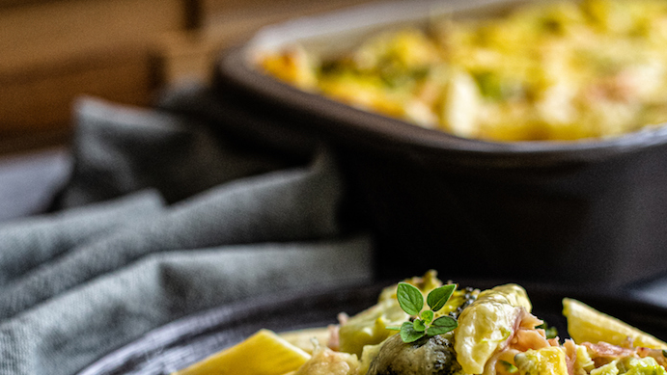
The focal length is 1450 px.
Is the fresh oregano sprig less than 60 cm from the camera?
Yes
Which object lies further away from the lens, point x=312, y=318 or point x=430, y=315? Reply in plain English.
Of point x=312, y=318 and point x=430, y=315, the one farther from the camera is point x=312, y=318.
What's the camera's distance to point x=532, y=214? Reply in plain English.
In camera coordinates, point x=532, y=214 has a depth of 48.2 cm.
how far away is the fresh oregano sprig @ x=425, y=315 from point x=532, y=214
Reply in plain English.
The segment joining point x=532, y=214 and the fresh oregano sprig @ x=425, y=315 has a length of 12.4 cm.
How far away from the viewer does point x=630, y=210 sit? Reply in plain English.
Seen from the camera, point x=630, y=210 lies at a depth of 49.0 cm.
